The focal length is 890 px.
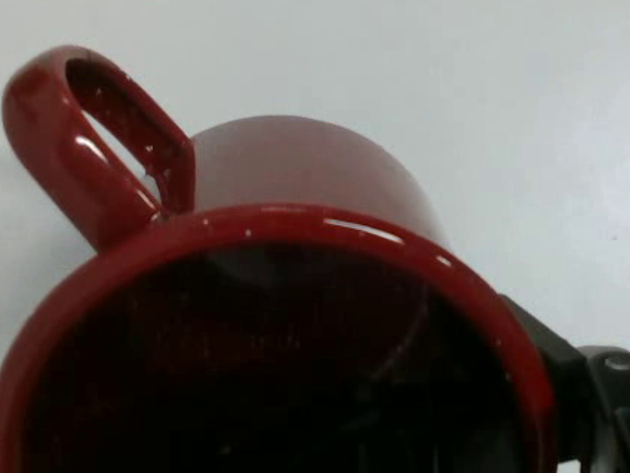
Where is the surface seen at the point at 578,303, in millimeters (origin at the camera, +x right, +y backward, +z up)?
(90, -305, -23)

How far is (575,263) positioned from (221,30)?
14.4 centimetres

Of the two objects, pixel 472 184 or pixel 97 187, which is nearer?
pixel 97 187

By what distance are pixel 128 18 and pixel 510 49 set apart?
0.426 ft

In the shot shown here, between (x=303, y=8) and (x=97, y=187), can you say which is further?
(x=303, y=8)

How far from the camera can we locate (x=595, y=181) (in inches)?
12.08

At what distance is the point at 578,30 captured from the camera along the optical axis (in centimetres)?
30.9

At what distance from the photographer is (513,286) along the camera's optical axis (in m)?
0.304

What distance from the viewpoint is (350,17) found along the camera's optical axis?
0.306 m

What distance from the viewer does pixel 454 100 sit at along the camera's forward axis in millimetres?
306

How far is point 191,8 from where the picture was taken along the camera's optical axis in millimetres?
304

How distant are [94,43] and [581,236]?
17.7 cm

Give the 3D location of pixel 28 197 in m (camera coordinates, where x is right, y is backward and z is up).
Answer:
(-0.094, -0.298, 0.013)

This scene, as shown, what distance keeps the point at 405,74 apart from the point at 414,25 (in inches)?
0.67

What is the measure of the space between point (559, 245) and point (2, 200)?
18.7 centimetres

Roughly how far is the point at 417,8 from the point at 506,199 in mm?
72

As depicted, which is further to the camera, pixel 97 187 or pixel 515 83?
pixel 515 83

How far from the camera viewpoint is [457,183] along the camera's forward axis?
305 mm

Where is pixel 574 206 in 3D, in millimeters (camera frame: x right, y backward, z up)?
(89, -306, 10)

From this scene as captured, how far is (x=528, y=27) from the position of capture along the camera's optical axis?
30.8 cm

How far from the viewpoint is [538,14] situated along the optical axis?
1.012 feet
